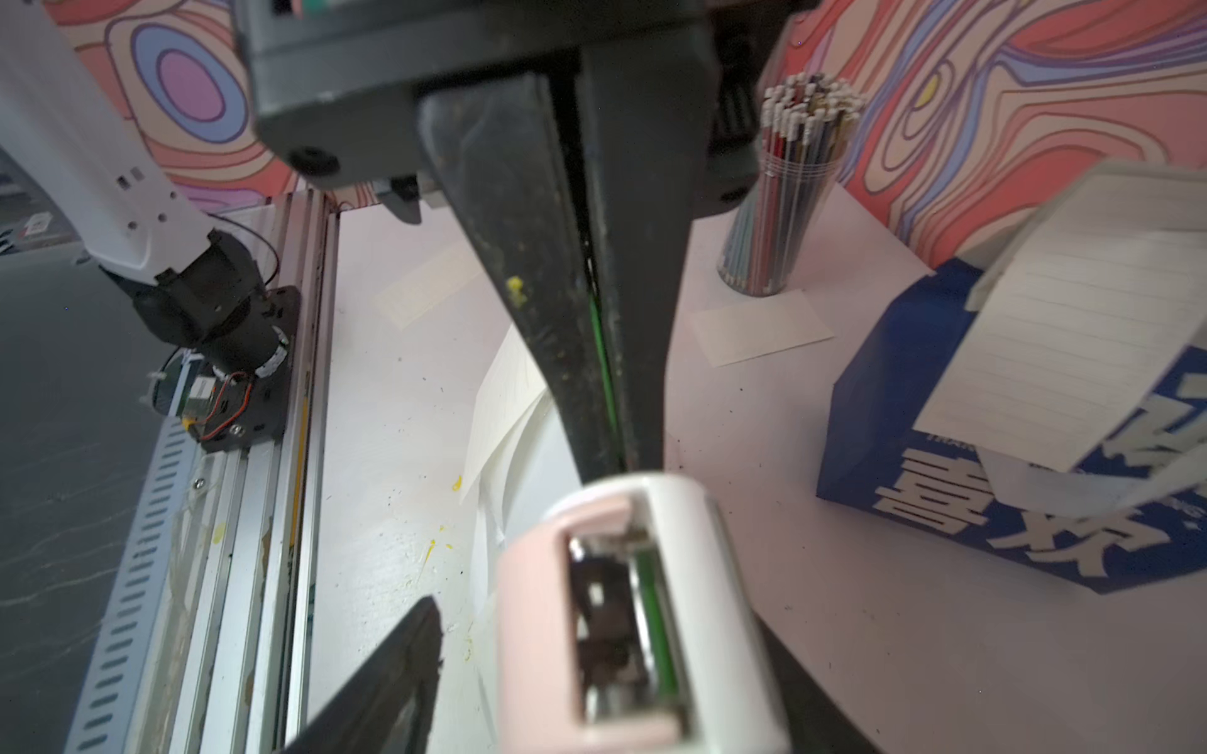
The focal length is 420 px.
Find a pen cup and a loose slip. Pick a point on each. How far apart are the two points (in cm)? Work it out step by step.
Pen cup: at (784, 216), depth ≈ 41.8 cm
Loose slip: at (764, 333), depth ≈ 46.5 cm
Difference across the image ≈ 10.4 cm
Depth difference = 46.5 − 41.8 = 4.7 cm
Distance = √(difference across the image² + depth difference²) = √(10.4² + 4.7²) = 11.4 cm
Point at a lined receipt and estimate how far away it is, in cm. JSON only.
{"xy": [1070, 339], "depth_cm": 20.1}
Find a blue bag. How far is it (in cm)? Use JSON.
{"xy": [979, 496], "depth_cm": 28.9}
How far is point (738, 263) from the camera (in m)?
0.48
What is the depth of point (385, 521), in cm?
36.3
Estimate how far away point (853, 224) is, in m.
0.57
